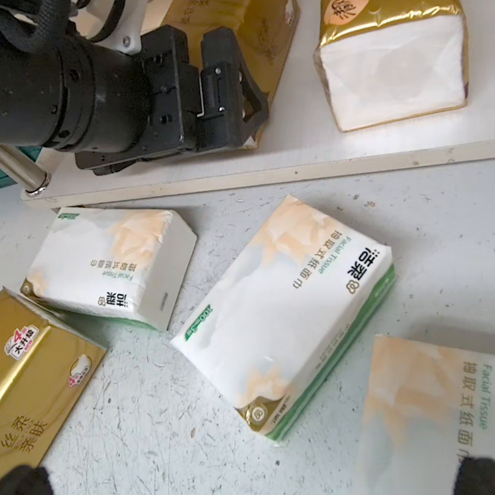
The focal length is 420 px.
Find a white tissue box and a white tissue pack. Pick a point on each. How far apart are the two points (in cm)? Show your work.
White tissue box: at (278, 321), depth: about 27.5 cm
White tissue pack: at (110, 263), depth: about 35.6 cm
Offset in the image plane: about 13.9 cm
Depth offset = 35.6 - 27.5 = 8.1 cm
Total distance = sqrt(offset in the image plane^2 + depth offset^2) = sqrt(13.9^2 + 8.1^2) = 16.1 cm
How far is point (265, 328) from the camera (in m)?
0.275
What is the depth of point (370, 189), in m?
0.360
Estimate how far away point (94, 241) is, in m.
0.374
